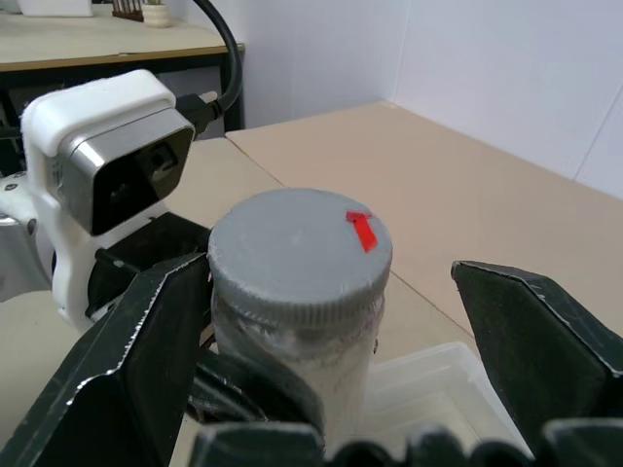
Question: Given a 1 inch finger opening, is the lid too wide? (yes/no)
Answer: Yes.

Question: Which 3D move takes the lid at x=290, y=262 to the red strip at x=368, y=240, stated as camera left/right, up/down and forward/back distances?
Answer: 0.8 inches right / 0.2 inches up / 0.3 inches forward.

